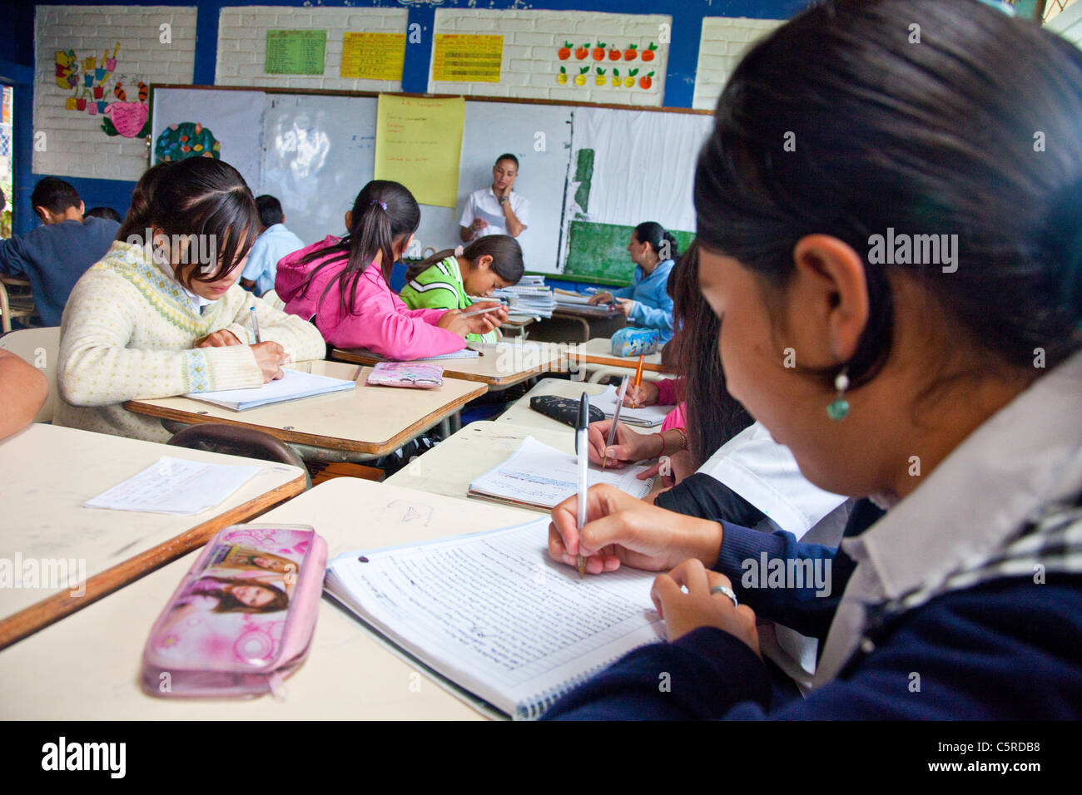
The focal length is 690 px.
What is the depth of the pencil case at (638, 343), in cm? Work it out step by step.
Edges: (611, 342), (664, 342)
Physical size ≈ 24.0 cm
Size in pixels = 664 - 611 = 53 px
Distance from the camera = focal length × physical size / size in pixels = 690 × 24.0 / 53 = 312.5 cm
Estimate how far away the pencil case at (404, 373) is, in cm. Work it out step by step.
Edges: (368, 374), (443, 376)
Physical size ≈ 21.7 cm
Size in pixels = √((443 - 368)² + (376 - 374)²) = 75 px
Distance from the camera = focal length × physical size / size in pixels = 690 × 21.7 / 75 = 199.6 cm
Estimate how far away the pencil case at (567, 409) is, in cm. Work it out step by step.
Edges: (532, 396), (599, 420)
Physical size ≈ 19.2 cm
Size in pixels = √((599 - 532)² + (420 - 396)²) = 71 px
Distance from the camera = focal length × physical size / size in pixels = 690 × 19.2 / 71 = 186.6 cm
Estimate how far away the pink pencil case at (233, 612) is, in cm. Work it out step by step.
Edges: (152, 623), (316, 623)
Physical size ≈ 14.3 cm
Size in pixels = 316 - 152 = 164 px
Distance from the camera = focal length × physical size / size in pixels = 690 × 14.3 / 164 = 60.2 cm
